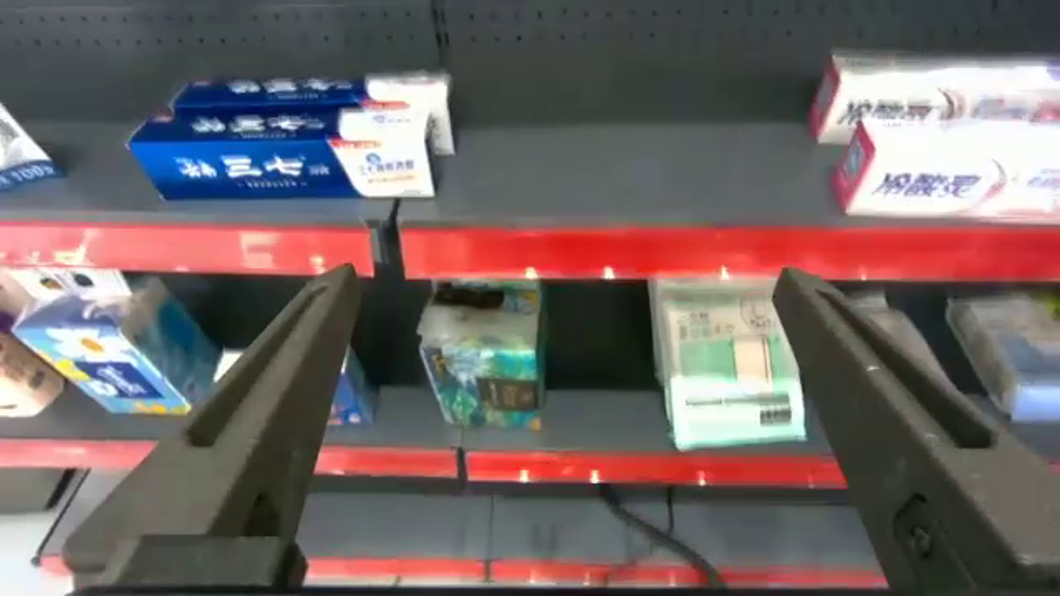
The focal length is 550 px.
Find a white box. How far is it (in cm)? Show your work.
Pixel: (973, 171)
Opposite edges: (946, 216), (947, 127)
Apparent span = √((947 - 946)² + (216 - 127)²) = 89 px
True span ≈ 6.3 cm
Depth = focal length × true span / apparent span = 550 × 6.3 / 89 = 38.9 cm
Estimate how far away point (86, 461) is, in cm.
75.9
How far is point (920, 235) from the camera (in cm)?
40.0
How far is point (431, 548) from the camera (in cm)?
98.4
